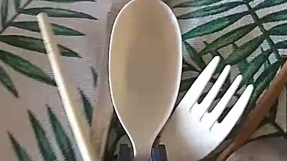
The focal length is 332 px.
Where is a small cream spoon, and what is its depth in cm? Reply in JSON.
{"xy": [144, 67], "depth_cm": 14.3}
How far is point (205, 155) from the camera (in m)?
0.130
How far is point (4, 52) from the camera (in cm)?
18.0
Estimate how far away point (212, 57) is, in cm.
15.1
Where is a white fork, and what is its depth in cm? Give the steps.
Pixel: (194, 133)
Endpoints: (181, 100), (226, 136)
Apparent span = √((226 - 181)² + (136 - 100)²) = 58 px
Real span ≈ 2.4 cm
Depth = focal length × real span / apparent span = 332 × 2.4 / 58 = 13.7 cm
